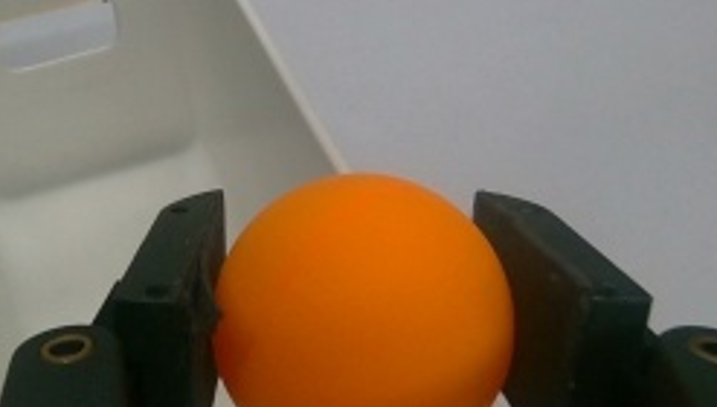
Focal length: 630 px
Please report the distance between the lens and pixel (283, 106). Roughly is fine. Tell me briefly. The distance from the camera to pixel (283, 106) is 0.17 metres.
Check if pixel (550, 283) is closer to camera than pixel (184, 97). yes
Which one is farther, camera-wise: pixel (253, 318) or pixel (506, 30)? Tell me briefly. When pixel (253, 318) and pixel (506, 30) are compared by camera distance, the farther is pixel (506, 30).
Depth check: which is nearer the camera, pixel (616, 391) or pixel (410, 4)? Tell me briefly. Pixel (616, 391) and pixel (410, 4) differ in depth, and the closer of them is pixel (616, 391).
What distance is there between pixel (616, 391) and pixel (253, 318)? Roughly is fine. Tell me briefly. distance from pixel (616, 391) to pixel (253, 318) is roughly 0.05 metres
